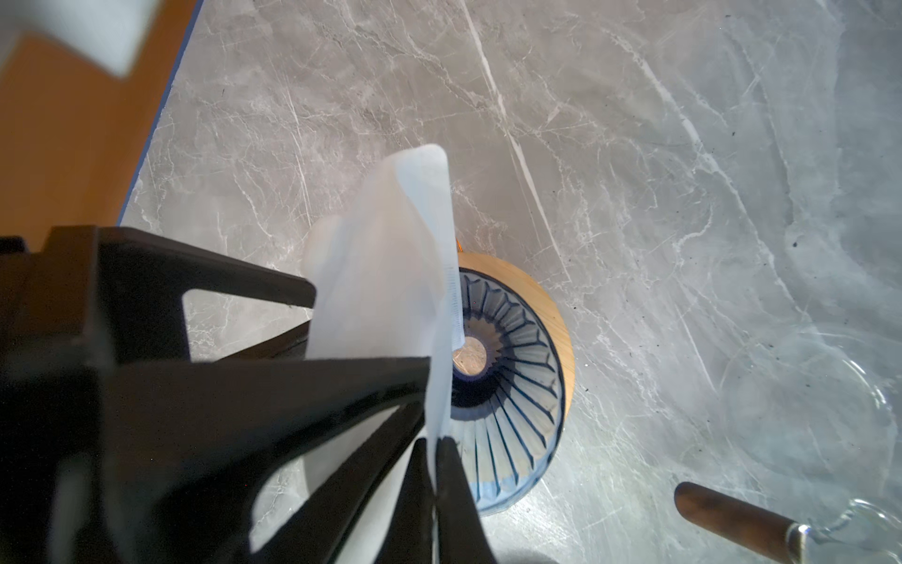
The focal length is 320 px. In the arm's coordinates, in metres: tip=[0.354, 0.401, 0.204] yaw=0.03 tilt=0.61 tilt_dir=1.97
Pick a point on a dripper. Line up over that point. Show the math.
Dripper: pixel (508, 380)
Going straight down, the gripper lands at: (476, 379)
Offset right in the image ≈ 0.019 m
Offset up in the image ≈ 0.003 m
Image right, in the arm's axes = (cos(yaw), sin(yaw)) = (cos(0.03), sin(0.03)) = (1.000, 0.030)
Image up, in the arm's axes = (-sin(yaw), cos(yaw)) = (-0.030, 1.000)
Move = offset right * image right + offset up * image up = 0.019 * (1.000, 0.030) + 0.003 * (-0.030, 1.000) = (0.019, 0.004) m
New position = tip + move = (0.354, 0.401) + (0.019, 0.004) = (0.373, 0.405) m
Distance to move = sqrt(0.019^2 + 0.004^2) = 0.019 m
Lined up to begin with (within 0.02 m)? 0.019 < 0.02, so yes
